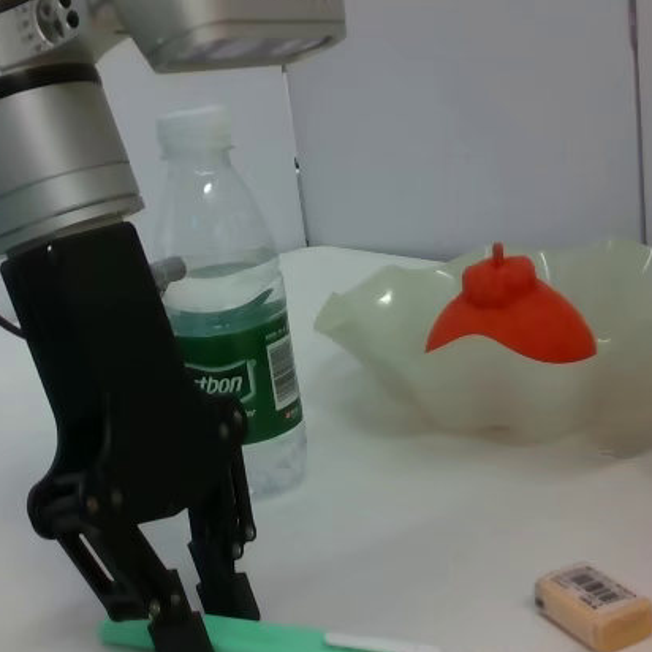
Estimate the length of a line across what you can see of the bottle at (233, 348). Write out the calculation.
True size ≈ 17.4 cm
Endpoints: (193, 111), (258, 495)
Size in pixels = sqrt((258 - 193)^2 + (495 - 111)^2) = 389 px
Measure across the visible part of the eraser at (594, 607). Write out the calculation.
True size ≈ 2.3 cm
Endpoints: (577, 638), (611, 579)
Size in pixels = sqrt((611 - 577)^2 + (638 - 579)^2) = 68 px
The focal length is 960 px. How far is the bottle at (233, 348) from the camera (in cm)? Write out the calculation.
Distance = focal length * true size / size in pixels = 960 * 17.4 / 389 = 42.9 cm
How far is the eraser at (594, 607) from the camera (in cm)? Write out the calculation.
Distance = focal length * true size / size in pixels = 960 * 2.3 / 68 = 32.5 cm
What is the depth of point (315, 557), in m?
0.380
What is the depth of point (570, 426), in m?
0.451
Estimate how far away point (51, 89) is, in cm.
28.3
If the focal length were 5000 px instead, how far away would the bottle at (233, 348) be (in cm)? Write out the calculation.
Distance = focal length * true size / size in pixels = 5000 * 17.4 / 389 = 223.7 cm
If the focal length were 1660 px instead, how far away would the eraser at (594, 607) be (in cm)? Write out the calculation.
Distance = focal length * true size / size in pixels = 1660 * 2.3 / 68 = 56.1 cm
